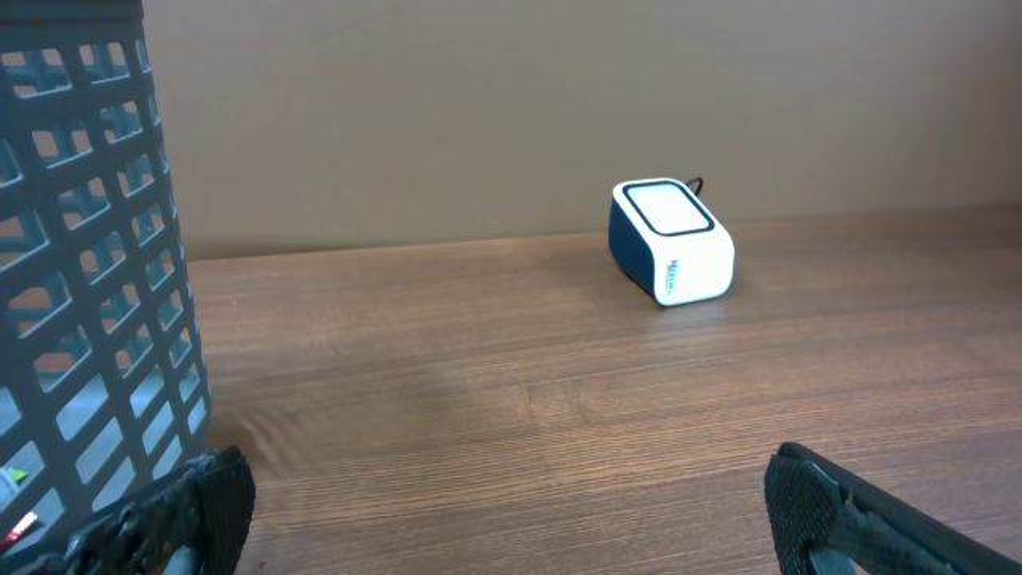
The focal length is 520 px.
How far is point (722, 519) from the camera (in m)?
0.290
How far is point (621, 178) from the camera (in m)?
0.635
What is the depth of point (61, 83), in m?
0.178
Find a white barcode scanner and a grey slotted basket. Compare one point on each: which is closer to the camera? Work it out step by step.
White barcode scanner: pixel (673, 246), depth ~ 47.6 cm
Grey slotted basket: pixel (125, 408), depth ~ 22.3 cm
Depths: 22.3 < 47.6
Closer: grey slotted basket
